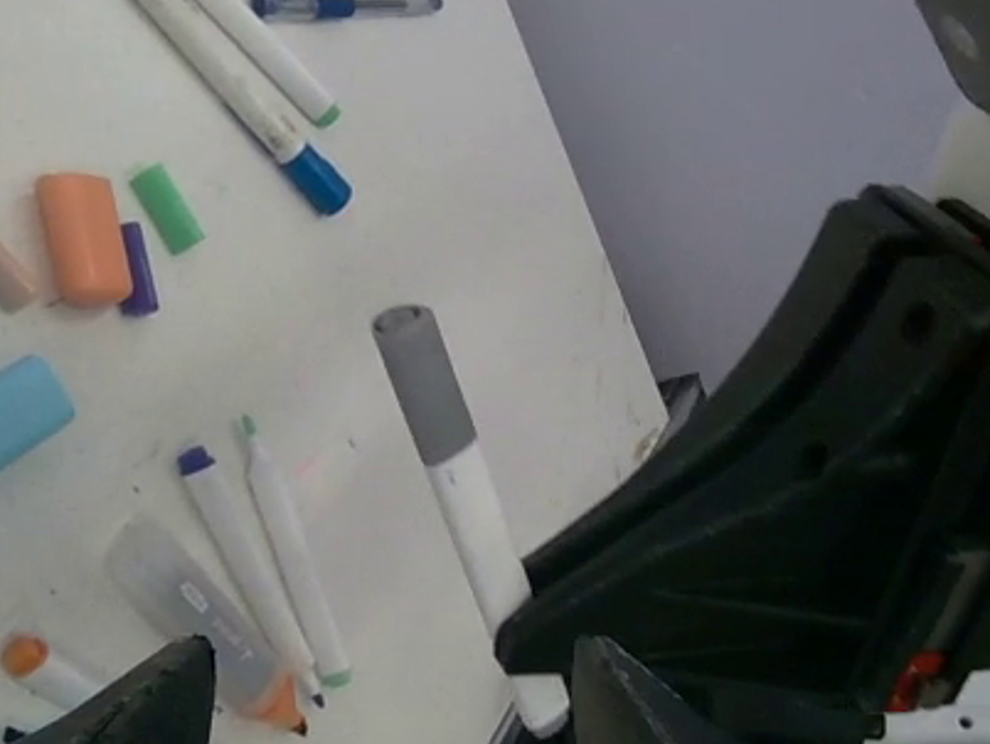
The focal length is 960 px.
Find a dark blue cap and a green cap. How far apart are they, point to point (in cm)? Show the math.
Dark blue cap: pixel (316, 178), depth ≈ 40.4 cm
Green cap: pixel (156, 190), depth ≈ 33.9 cm
Gap in the image plane ≈ 5.4 cm
Depth gap = 40.4 − 33.9 = 6.5 cm
Total distance = √(gap in the image plane² + depth gap²) = √(5.4² + 6.5²) = 8.5 cm
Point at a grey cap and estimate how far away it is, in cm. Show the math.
Pixel: (410, 338)
Opposite edges: (397, 309), (452, 454)
Apparent span = √((452 − 397)² + (454 − 309)²) = 155 px
Real span ≈ 3.0 cm
Distance = focal length × real span ÷ apparent span = 960 × 3.0 ÷ 155 = 18.6 cm
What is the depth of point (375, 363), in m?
0.437
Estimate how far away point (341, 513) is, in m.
0.405
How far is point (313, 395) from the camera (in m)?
0.402
